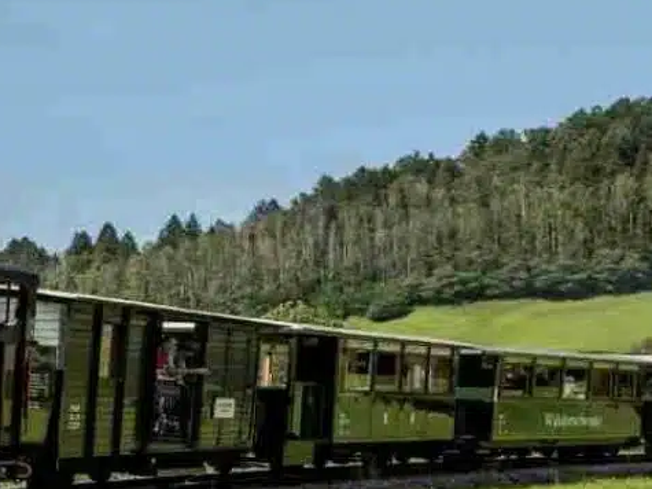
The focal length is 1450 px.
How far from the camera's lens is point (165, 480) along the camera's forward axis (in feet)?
82.7

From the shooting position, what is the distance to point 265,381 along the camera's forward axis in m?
26.4

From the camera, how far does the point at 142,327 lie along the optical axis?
22.0 metres

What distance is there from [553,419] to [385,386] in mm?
7634

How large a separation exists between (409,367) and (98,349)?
37.7ft

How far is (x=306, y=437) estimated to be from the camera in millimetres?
27339

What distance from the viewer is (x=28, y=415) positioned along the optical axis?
1870cm

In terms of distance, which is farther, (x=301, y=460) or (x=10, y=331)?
(x=301, y=460)

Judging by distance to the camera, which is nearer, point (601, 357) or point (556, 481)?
point (556, 481)

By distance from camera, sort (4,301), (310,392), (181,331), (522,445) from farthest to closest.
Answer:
(522,445)
(310,392)
(181,331)
(4,301)

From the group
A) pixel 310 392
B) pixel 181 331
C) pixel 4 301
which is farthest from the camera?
pixel 310 392

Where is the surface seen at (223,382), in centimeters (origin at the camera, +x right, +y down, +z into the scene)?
(-173, 232, 2425)

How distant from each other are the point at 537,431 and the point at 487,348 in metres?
3.04

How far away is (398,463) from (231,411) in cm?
853

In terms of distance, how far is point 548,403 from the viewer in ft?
118

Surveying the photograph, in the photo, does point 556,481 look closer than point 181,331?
No

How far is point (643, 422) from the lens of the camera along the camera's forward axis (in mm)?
40450

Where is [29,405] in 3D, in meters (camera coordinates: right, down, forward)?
(-3.89, 2.13, 18.72)

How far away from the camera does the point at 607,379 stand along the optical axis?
38.6 meters

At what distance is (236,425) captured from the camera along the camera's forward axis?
24923 mm

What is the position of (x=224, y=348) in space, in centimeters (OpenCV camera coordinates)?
(-171, 175, 2439)

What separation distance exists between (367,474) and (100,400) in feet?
32.4

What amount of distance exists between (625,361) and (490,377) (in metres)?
6.35
